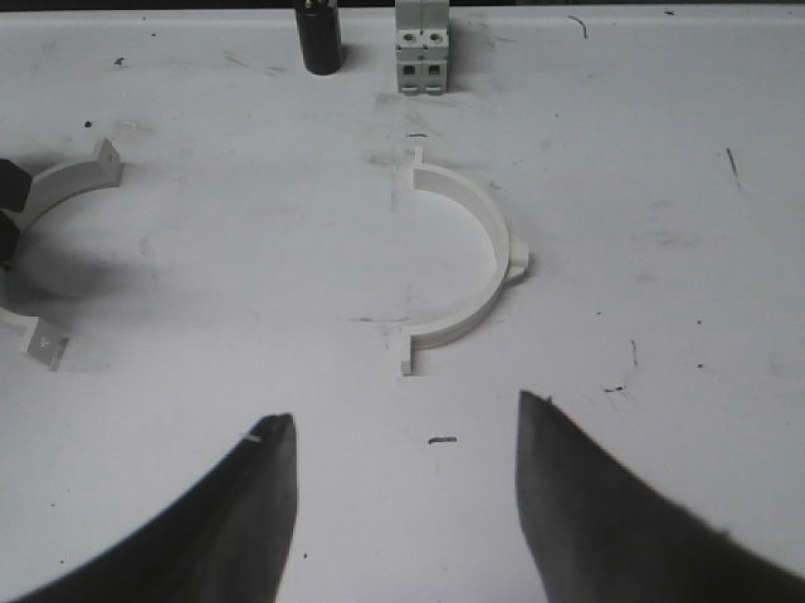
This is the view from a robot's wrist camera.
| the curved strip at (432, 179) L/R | right |
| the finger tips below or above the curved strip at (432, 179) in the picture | below |
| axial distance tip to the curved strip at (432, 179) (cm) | 30.0 |
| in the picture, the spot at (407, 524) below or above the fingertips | below |
